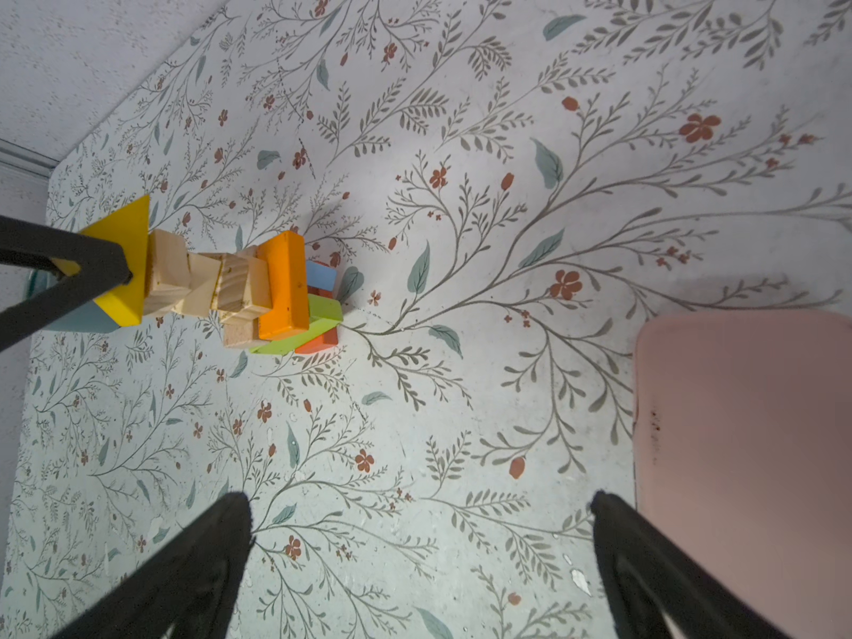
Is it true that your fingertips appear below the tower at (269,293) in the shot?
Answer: yes
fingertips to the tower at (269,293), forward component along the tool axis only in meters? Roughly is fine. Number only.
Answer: 0.13
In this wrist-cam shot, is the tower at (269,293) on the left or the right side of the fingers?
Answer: left
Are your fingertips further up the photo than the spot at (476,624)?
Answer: yes
